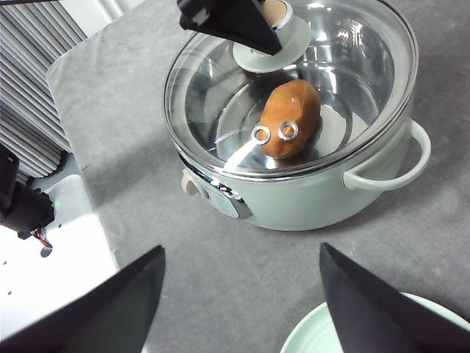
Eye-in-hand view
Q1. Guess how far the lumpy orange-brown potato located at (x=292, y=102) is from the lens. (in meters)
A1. That's 0.340 meters.

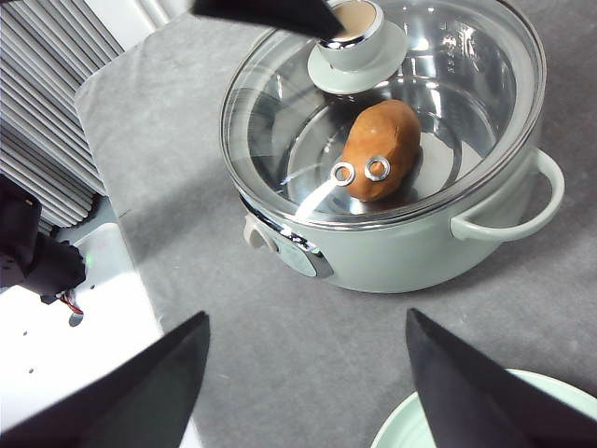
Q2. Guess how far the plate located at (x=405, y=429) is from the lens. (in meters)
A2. That's 0.312 meters.

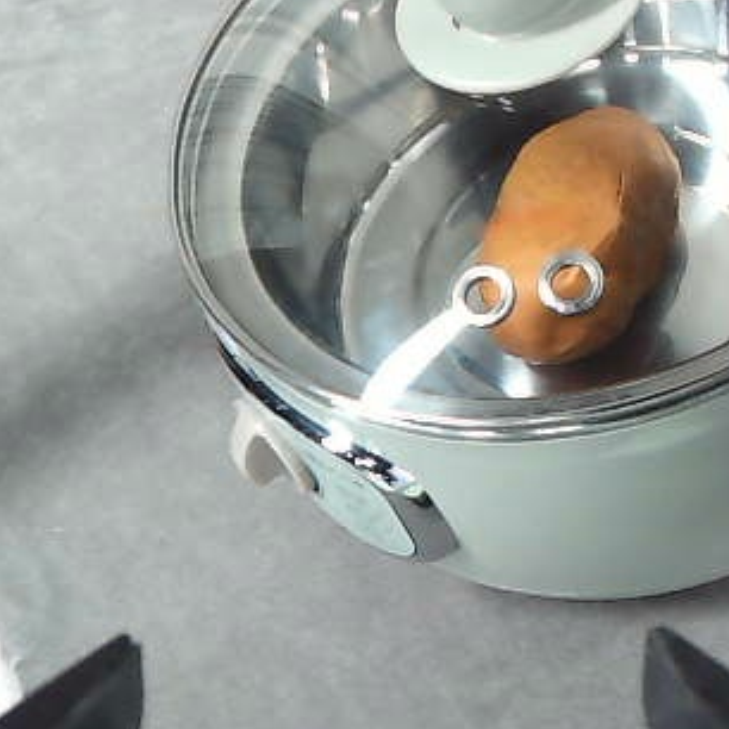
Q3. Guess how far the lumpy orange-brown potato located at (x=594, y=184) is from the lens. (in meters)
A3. That's 0.338 meters.

